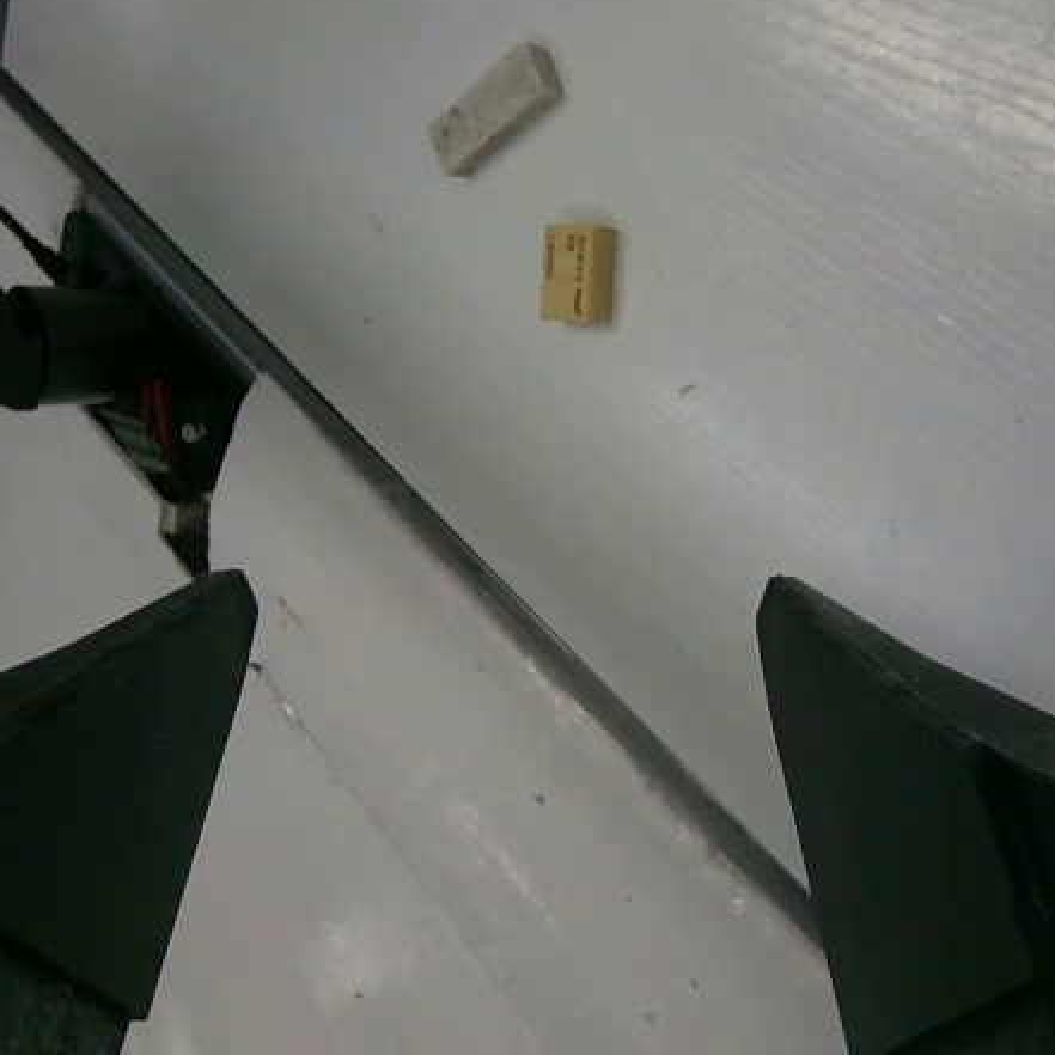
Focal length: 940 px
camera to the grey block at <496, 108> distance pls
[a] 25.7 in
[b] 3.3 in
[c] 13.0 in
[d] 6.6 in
c

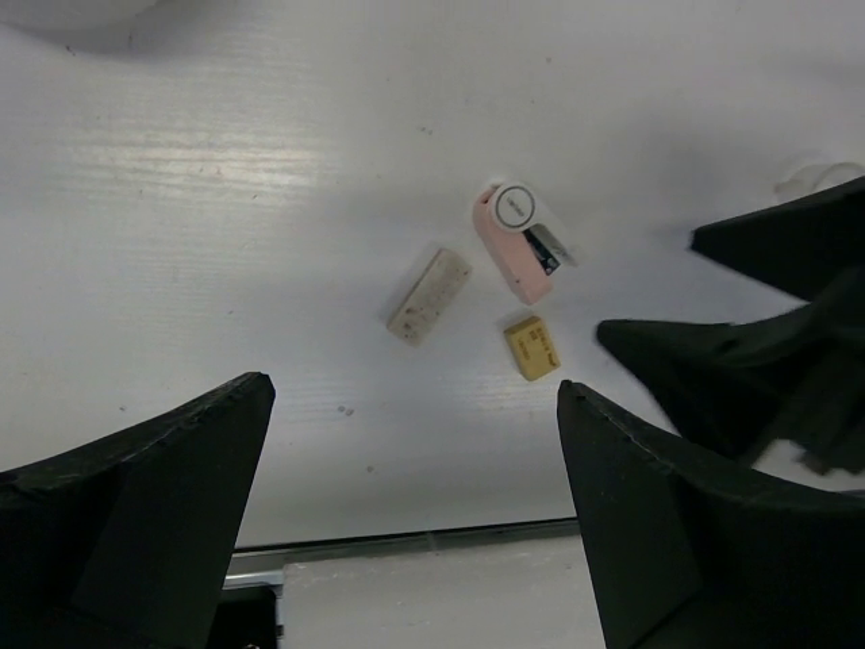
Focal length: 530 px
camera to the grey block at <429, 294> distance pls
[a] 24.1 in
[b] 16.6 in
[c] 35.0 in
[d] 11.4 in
d

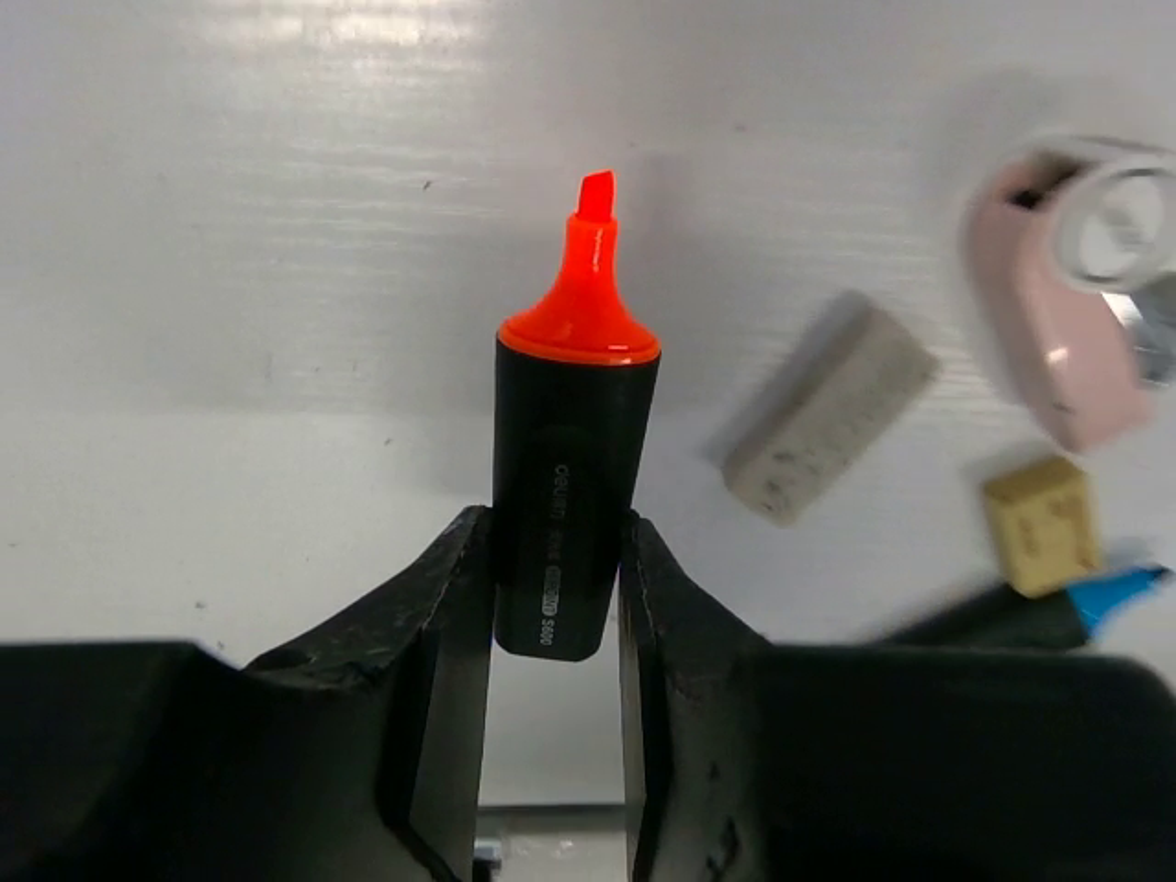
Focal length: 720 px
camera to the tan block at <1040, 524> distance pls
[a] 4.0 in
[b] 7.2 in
b

